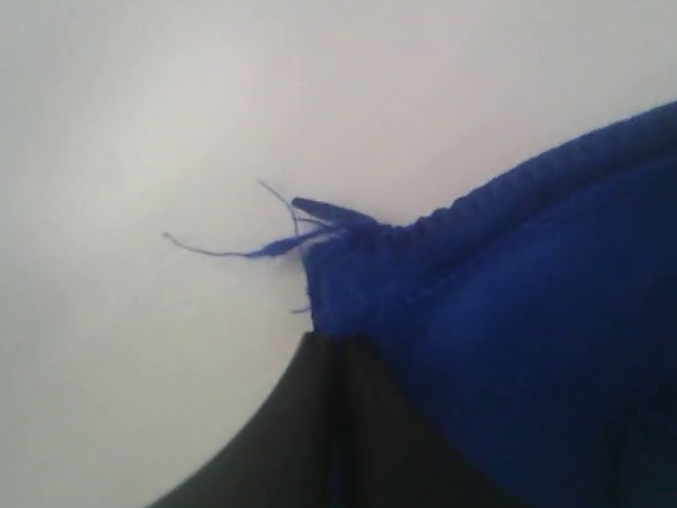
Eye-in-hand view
1. Farther one, the spot at <264, 176> or the spot at <259, 424>?
the spot at <264, 176>
2. Farther one, the spot at <390, 333> or the spot at <297, 476>?
the spot at <390, 333>
3. Farther one, the spot at <669, 247> or the spot at <112, 216>?
the spot at <112, 216>
